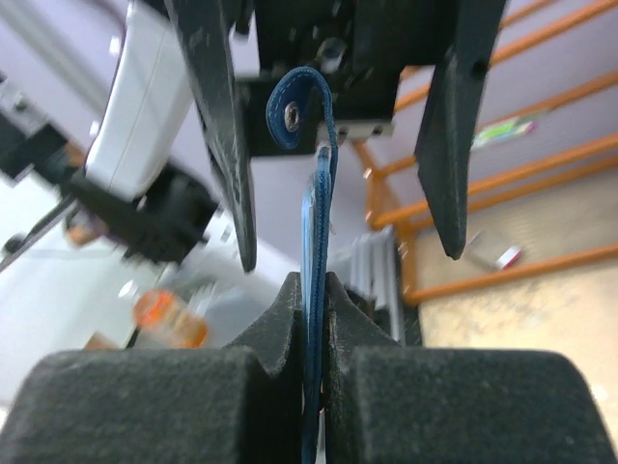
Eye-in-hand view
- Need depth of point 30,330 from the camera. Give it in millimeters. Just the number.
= 2341
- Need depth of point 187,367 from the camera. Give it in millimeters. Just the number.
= 33
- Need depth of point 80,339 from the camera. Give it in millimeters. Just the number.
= 2554
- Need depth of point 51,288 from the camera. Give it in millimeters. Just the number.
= 2528
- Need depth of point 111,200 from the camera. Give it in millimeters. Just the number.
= 351
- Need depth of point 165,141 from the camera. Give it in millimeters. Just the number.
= 326
